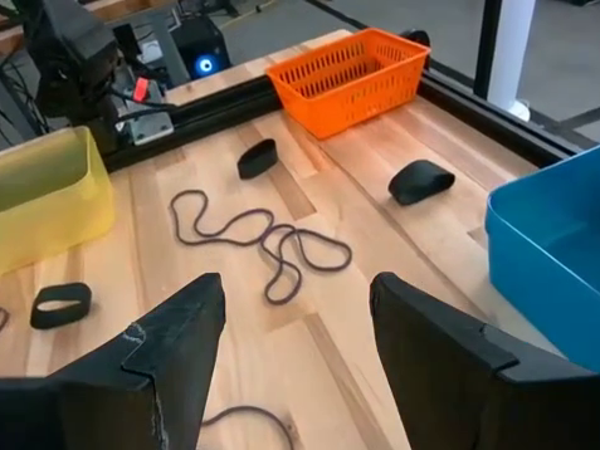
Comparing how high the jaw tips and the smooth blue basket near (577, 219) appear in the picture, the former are lower.
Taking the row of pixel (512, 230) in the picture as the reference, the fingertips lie below it.
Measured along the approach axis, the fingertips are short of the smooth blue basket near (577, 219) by 17cm.
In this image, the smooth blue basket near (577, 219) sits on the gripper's right.
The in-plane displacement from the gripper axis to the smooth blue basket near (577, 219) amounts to 21cm right and 4cm down.
